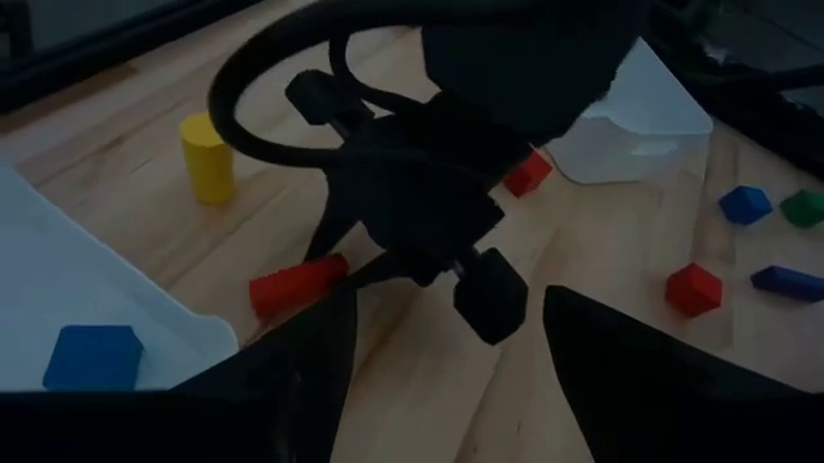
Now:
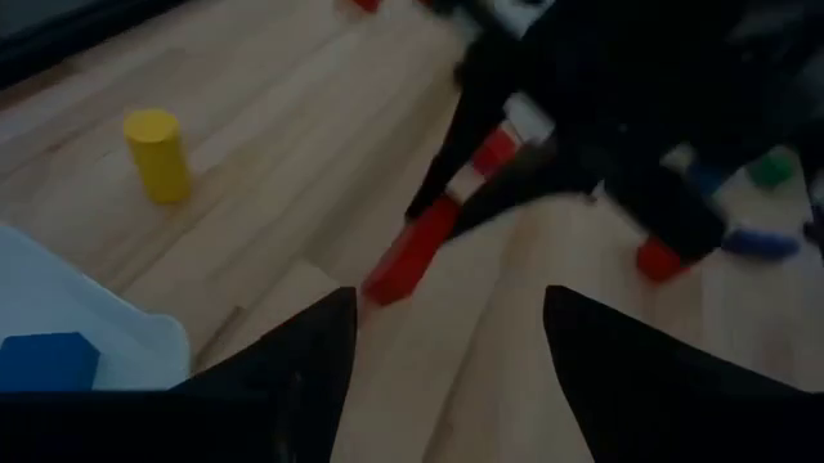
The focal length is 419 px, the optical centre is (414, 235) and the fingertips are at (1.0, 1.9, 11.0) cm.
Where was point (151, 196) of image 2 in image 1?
[199, 196]
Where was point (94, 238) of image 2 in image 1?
[146, 234]
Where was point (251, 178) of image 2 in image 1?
[292, 184]
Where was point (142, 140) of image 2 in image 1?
[194, 143]
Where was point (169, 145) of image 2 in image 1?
[218, 150]
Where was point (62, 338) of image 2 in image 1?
[113, 331]
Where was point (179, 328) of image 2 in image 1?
[232, 331]
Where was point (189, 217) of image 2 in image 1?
[235, 219]
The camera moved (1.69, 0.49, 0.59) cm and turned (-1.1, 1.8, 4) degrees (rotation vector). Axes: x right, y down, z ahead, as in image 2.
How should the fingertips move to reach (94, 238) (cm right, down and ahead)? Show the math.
Same point in image 1: (146, 234)
Lens distortion: small
Corrected for the turn = (146, 234) rotated by (1.1, -1.8, -4) degrees = (127, 245)
Disparity in x = 127 - 94 = 33 px
Pixels from centre = 127 - 414 = -287 px
Depth = (focal length · move right - pixels from centre · move ahead) / disparity = (419 · 1.69 - (-287) · 0.59) / 33 = (708.11 - (-169.33)) / 33 = 877.44 / 33 = 26.6 cm
Right of the camera ≈ -20.6 cm
Down from the camera ≈ 0.2 cm
From the fingertips = (right, down, depth) - fingertips = (-20.6, 0.2, 26.6) - (1.0, 1.9, 11.0) = (-21.6, -1.7, 15.6) cm
Between the fingers? no
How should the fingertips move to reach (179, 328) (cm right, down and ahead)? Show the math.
Same point in image 1: (232, 331)
Lens distortion: small
Corrected for the turn = (232, 331) rotated by (1.1, -1.8, -4) degrees = (224, 337)
Disparity in x = 224 - 179 = 45 px
Pixels from centre = 224 - 414 = -190 px
Depth = (focal length · move right - pixels from centre · move ahead) / disparity = (419 · 1.69 - (-190) · 0.59) / 45 = (708.11 - (-112.1)) / 45 = 820.21 / 45 = 18.2 cm
Right of the camera = (x - centre x) · depth / focal length = (179 - 414) · 18.2 / 419 = -10.2 cm
Down from the camera = (y - centre y) · depth / focal length = (328 - 235) · 18.2 / 419 = 4.0 cm
From the fingertips = (right, down, depth) - fingertips = (-10.2, 4.0, 18.2) - (1.0, 1.9, 11.0) = (-11.2, 2.1, 7.2) cm
Between the fingers? no
